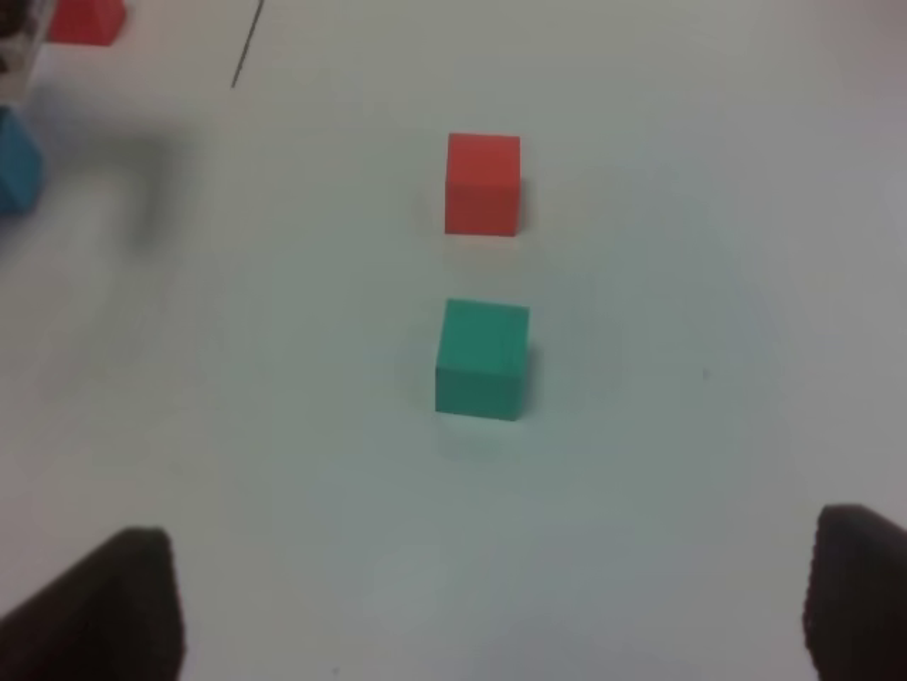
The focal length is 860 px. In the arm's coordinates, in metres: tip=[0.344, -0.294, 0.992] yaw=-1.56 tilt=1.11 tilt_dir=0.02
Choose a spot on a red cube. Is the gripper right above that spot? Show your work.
Red cube: at (482, 180)
Where the gripper would land: below the picture
Offset right in the picture ≈ 0.018 m
Offset up in the picture ≈ 0.311 m
Picture right, in the arm's axes = (cos(yaw), sin(yaw)) = (cos(-1.56), sin(-1.56)) = (0.011, -1.000)
Picture up, in the arm's axes = (-sin(yaw), cos(yaw)) = (1.000, 0.011)
Move = offset right × picture right + offset up × picture up = 0.018 × (0.011, -1.000) + 0.311 × (1.000, 0.011) = (0.311, -0.015) m
Goal = tip + move = (0.344, -0.294) + (0.311, -0.015) = (0.655, -0.309) m
Distance to move = √(0.311² + (-0.015)²) = 0.311 m
Lined up (within 0.02 m)? 0.311 ≥ 0.02, so no
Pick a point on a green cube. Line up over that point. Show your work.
Green cube: at (482, 358)
Where the gripper would land: below the picture
Offset right in the picture ≈ 0.015 m
Offset up in the picture ≈ 0.191 m
Picture right, in the arm's axes = (cos(yaw), sin(yaw)) = (cos(-1.56), sin(-1.56)) = (0.011, -1.000)
Picture up, in the arm's axes = (-sin(yaw), cos(yaw)) = (1.000, 0.011)
Move = offset right × picture right + offset up × picture up = 0.015 × (0.011, -1.000) + 0.191 × (1.000, 0.011) = (0.191, -0.013) m
Goal = tip + move = (0.344, -0.294) + (0.191, -0.013) = (0.535, -0.307) m
Distance to move = √(0.191² + (-0.013)²) = 0.191 m
Lined up already (within 0.02 m)? 0.191 ≥ 0.02, so no
